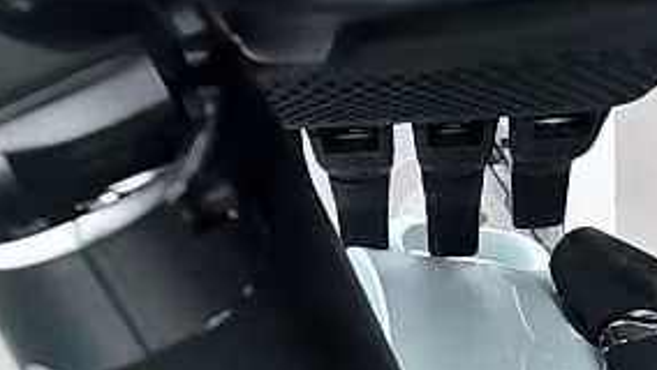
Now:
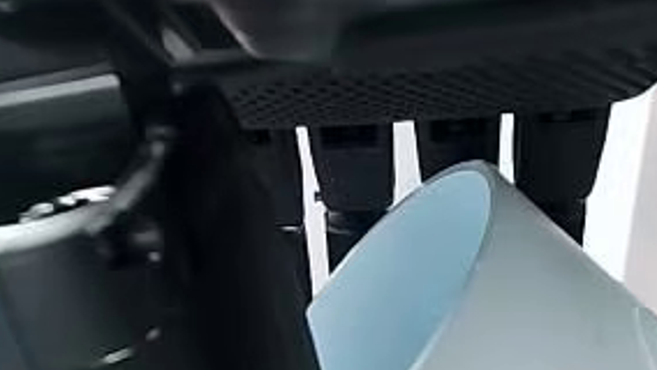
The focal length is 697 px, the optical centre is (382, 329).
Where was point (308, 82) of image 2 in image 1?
on the gripper
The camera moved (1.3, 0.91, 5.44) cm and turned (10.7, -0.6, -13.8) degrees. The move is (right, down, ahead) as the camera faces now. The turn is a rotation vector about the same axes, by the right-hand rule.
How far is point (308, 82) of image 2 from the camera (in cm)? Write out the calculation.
Match in image 1: it moves with the camera, so can't triangulate
Depth by eye ≈ 9.8 cm
